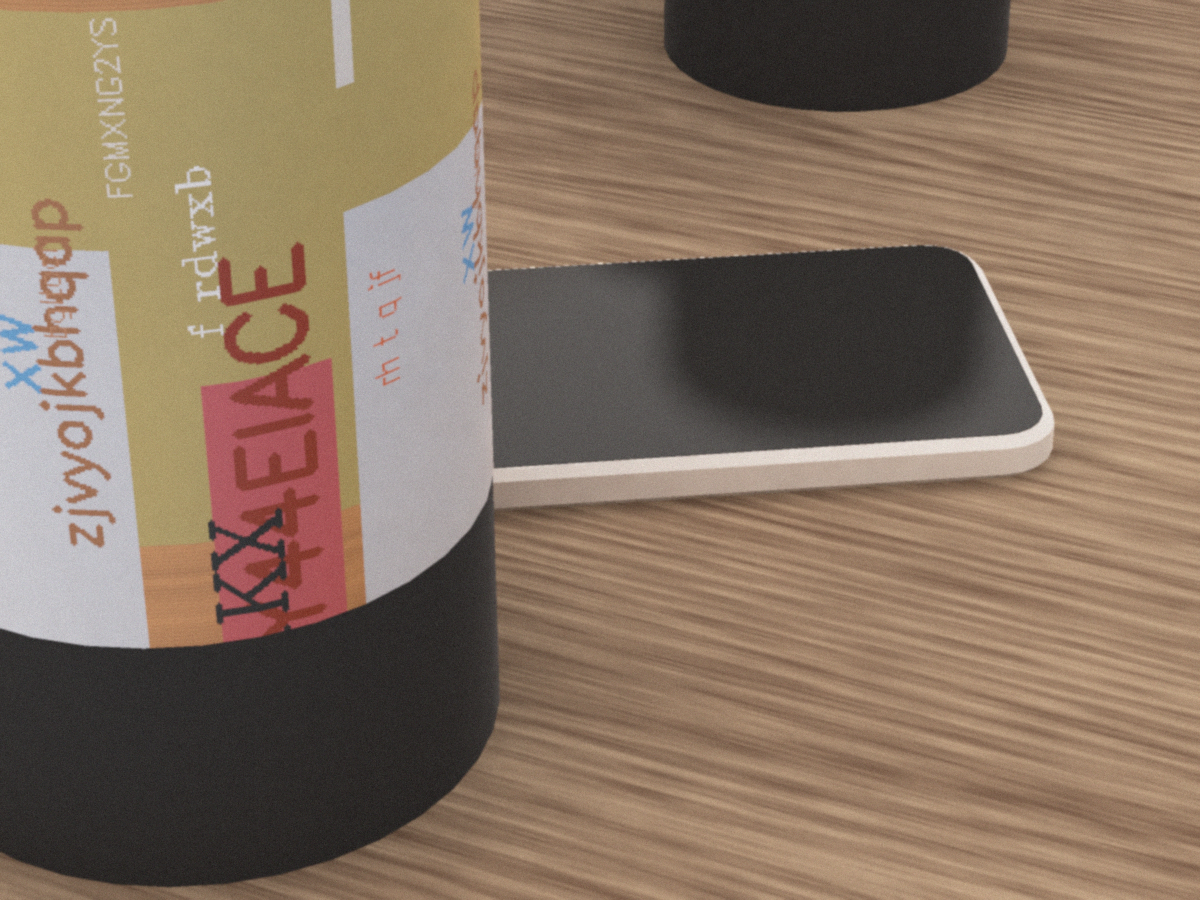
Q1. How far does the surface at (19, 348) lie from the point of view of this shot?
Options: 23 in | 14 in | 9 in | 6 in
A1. 14 in

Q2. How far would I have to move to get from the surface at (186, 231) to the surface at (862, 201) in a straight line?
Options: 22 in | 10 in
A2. 10 in

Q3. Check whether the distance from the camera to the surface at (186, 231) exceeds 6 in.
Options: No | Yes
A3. Yes

